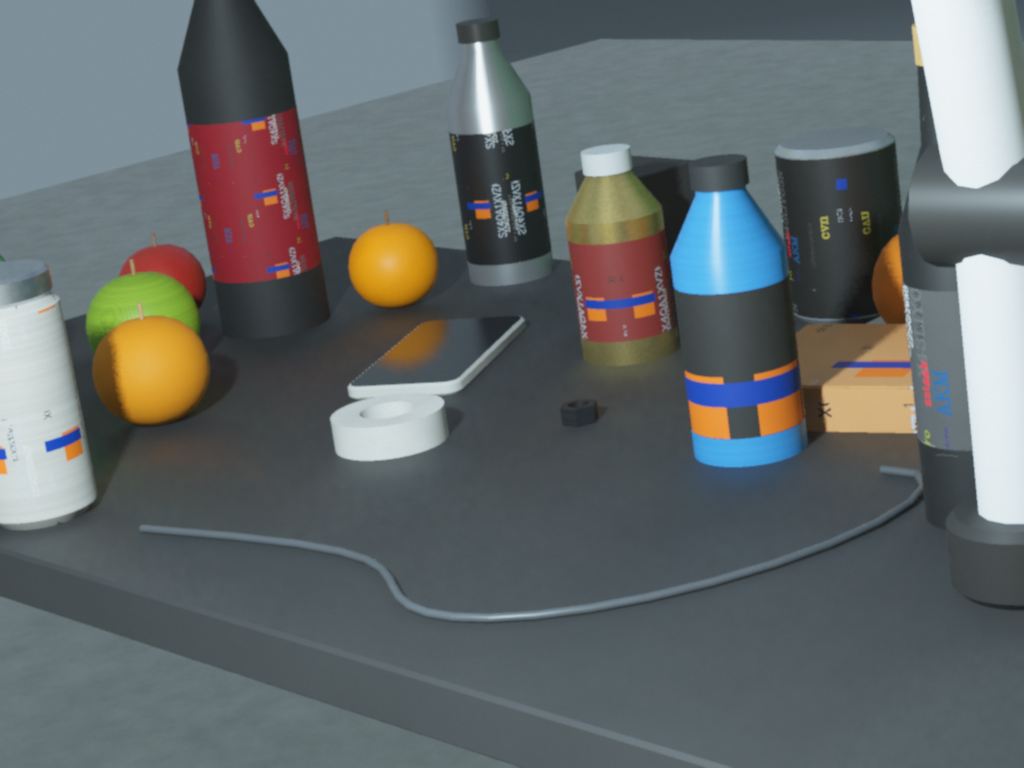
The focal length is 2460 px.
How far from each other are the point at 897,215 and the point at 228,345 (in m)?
0.470

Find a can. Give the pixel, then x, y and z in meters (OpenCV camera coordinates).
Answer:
(837,218), at (0.197, -0.100, 1.492)

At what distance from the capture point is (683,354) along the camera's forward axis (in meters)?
1.280

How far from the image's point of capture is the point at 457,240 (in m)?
5.023

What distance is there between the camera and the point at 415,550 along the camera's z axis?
1.215m

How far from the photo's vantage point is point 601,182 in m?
1.478

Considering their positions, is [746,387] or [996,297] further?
[746,387]

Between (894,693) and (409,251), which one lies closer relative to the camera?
(894,693)

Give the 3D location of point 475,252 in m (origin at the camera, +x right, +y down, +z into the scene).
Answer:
(-0.026, -0.093, 1.747)

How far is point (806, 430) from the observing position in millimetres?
1315

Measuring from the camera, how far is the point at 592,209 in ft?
4.842

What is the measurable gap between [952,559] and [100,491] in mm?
538

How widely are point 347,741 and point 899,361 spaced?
55.23 inches

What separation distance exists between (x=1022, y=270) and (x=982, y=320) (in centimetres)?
2.7

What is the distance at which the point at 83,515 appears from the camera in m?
1.348

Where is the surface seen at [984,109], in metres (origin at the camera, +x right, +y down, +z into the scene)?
(0.188, -0.109, 0.979)

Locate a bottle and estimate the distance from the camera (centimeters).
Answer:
(620, 264), 147.6 centimeters

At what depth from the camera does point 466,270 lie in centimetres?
180.7

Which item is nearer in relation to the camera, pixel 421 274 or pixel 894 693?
pixel 894 693
